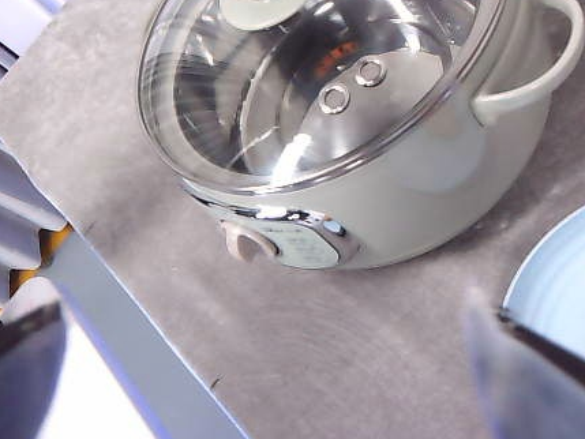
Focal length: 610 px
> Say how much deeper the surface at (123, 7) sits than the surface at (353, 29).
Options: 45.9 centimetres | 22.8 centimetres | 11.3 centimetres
22.8 centimetres
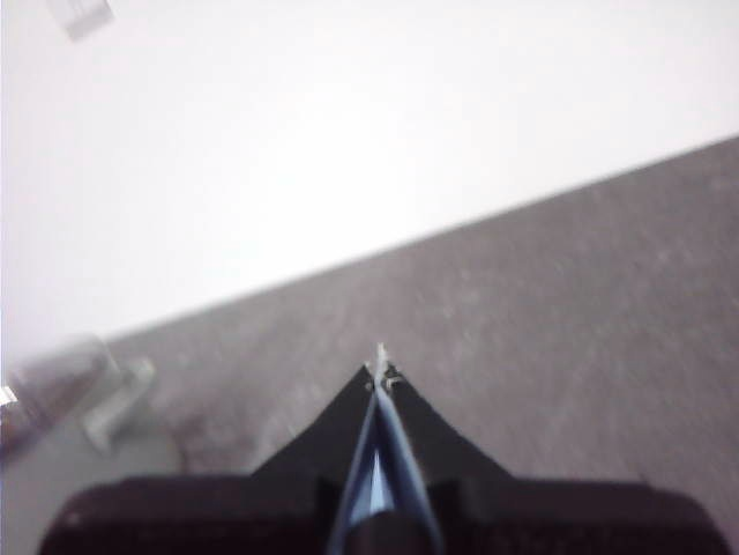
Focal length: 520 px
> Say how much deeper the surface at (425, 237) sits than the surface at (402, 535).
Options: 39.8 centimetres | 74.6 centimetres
74.6 centimetres
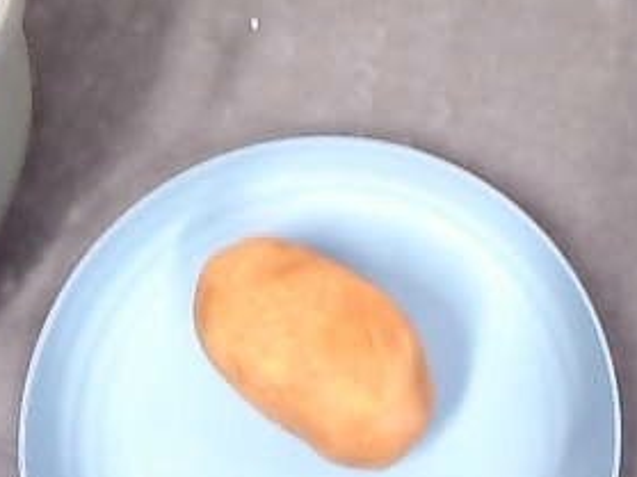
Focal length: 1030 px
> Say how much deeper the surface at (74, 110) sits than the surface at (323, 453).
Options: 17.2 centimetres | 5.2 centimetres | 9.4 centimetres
9.4 centimetres
